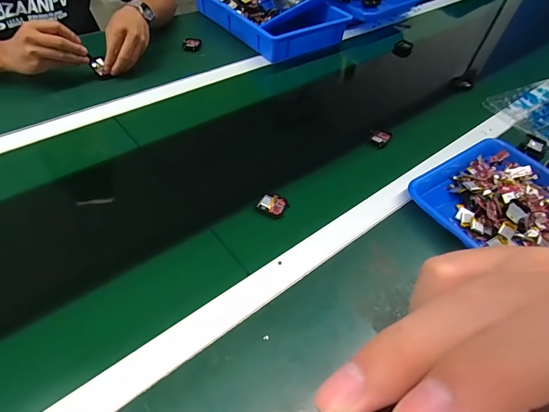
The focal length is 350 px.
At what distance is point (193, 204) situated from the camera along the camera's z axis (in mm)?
910

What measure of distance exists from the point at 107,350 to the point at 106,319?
0.126 ft

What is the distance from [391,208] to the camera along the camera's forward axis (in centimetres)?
51.6

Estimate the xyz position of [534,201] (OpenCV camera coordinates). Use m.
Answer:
(0.385, -0.007, 0.516)

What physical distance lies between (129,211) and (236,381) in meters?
0.754

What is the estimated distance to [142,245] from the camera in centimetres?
100.6

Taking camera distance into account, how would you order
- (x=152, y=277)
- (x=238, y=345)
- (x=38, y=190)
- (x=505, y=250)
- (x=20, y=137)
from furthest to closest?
(x=38, y=190)
(x=20, y=137)
(x=152, y=277)
(x=238, y=345)
(x=505, y=250)

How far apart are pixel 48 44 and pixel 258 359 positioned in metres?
0.628

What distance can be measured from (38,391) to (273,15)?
0.835 metres

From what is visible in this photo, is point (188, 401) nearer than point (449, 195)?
Yes

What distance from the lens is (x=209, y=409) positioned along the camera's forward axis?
338 mm

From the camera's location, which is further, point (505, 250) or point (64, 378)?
point (64, 378)

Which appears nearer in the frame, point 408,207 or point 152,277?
point 152,277

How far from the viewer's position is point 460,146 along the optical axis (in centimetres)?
59.7

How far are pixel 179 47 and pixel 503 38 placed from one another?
1.642 metres

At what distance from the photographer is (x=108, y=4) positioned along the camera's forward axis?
0.839 m

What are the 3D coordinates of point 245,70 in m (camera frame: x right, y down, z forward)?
(-0.065, -0.297, 0.765)

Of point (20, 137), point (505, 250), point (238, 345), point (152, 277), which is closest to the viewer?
point (505, 250)

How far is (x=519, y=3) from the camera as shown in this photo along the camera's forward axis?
5.244 ft

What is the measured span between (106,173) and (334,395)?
985 mm

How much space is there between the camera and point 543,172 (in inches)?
22.14

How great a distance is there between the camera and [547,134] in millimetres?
660

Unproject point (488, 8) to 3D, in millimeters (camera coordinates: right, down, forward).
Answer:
(844, -776, 1370)
